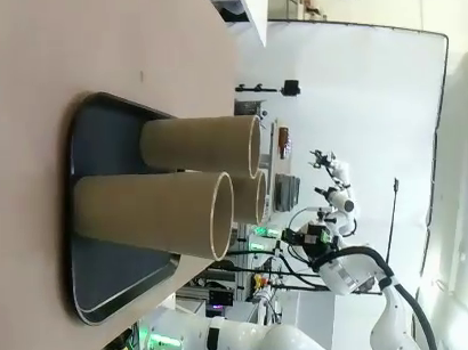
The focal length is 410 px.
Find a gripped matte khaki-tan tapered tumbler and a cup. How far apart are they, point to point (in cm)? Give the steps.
Gripped matte khaki-tan tapered tumbler: at (178, 213), depth ≈ 36.6 cm
Cup: at (249, 190), depth ≈ 60.5 cm
Difference across the image ≈ 7.3 cm
Depth difference = 60.5 - 36.6 = 23.9 cm
Distance = √(difference across the image² + depth difference²) = √(7.3² + 23.9²) = 25.0 cm
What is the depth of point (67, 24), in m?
0.343
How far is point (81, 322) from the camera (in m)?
0.436
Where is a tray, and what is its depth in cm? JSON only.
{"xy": [110, 274], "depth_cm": 49.7}
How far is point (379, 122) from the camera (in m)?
3.379
